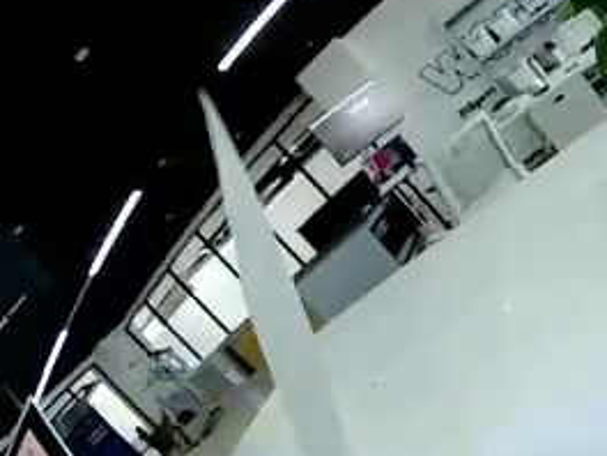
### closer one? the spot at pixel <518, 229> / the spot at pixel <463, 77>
The spot at pixel <518, 229>, I think.

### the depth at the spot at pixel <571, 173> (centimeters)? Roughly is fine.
I'd say 81cm.

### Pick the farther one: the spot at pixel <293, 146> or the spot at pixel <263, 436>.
The spot at pixel <293, 146> sits farther back.

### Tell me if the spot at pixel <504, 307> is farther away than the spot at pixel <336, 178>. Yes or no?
no

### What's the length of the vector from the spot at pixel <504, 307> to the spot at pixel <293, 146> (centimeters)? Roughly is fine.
The distance is about 579cm.

